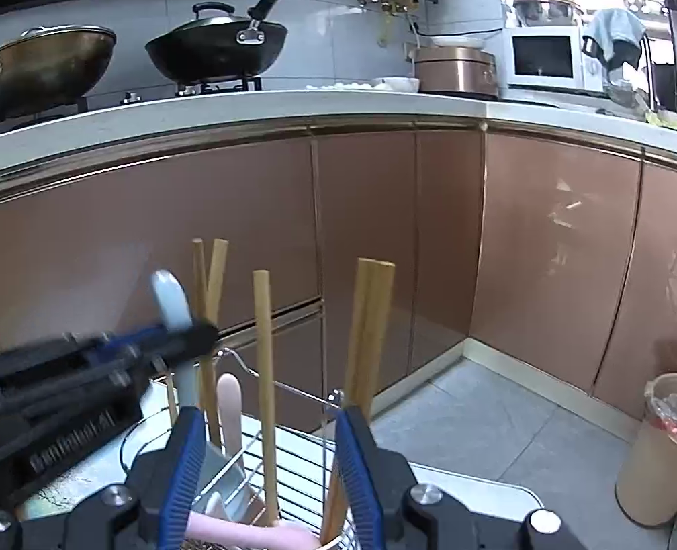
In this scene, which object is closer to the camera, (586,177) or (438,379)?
(586,177)

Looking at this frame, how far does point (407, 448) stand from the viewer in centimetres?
95.9

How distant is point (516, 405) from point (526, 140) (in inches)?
28.54

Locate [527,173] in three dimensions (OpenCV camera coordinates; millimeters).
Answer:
(498, -266, 972)

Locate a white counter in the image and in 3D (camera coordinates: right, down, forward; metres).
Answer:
[209,114], at (-0.172, -0.229, 0.527)

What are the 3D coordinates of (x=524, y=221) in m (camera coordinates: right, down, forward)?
(0.501, -0.148, 1.020)

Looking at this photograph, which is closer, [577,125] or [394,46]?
[577,125]

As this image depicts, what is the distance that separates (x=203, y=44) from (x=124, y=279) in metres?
0.50

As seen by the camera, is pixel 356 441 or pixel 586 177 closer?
pixel 356 441

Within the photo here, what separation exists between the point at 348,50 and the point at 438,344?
3.452ft

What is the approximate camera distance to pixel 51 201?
1.378ft

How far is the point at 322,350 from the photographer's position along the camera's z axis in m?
0.82

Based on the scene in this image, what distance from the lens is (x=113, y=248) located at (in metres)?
0.50

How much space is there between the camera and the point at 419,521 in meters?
0.07

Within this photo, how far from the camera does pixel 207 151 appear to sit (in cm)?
55.1

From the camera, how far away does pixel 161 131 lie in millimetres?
492

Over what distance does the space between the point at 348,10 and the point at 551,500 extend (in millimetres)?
1628

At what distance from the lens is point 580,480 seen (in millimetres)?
801
